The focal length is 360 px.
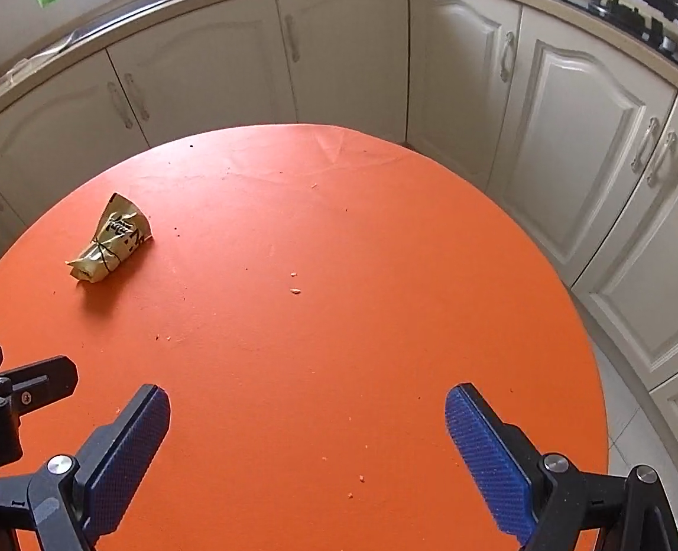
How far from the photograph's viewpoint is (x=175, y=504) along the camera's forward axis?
0.150 m

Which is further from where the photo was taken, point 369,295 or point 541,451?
point 369,295

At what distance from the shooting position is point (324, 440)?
170 millimetres

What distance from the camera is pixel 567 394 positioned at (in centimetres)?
17.1

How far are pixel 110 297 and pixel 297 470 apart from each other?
0.594 ft

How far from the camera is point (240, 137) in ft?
1.085

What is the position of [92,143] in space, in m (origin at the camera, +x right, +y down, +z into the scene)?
(-0.601, -0.336, 0.710)

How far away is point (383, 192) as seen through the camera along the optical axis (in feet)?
0.880

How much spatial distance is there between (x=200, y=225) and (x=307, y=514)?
0.213m

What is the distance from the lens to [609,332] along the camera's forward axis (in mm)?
792

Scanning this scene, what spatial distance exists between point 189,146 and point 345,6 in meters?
0.760

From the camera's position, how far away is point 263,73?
831 millimetres

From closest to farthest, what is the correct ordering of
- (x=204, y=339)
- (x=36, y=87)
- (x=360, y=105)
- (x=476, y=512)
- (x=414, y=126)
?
(x=476, y=512), (x=204, y=339), (x=36, y=87), (x=360, y=105), (x=414, y=126)

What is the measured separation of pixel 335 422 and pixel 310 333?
0.177ft

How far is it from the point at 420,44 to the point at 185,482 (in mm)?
1171

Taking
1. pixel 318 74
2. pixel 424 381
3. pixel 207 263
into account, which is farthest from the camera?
pixel 318 74

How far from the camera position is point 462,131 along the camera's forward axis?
3.303 ft

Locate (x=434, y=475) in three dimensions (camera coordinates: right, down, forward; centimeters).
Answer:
(4.9, 9.7, 15.6)

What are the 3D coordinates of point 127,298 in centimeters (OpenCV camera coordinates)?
(-15.0, 1.6, 22.8)

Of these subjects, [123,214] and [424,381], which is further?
[123,214]

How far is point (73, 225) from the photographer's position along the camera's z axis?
283 millimetres

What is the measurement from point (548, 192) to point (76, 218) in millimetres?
978
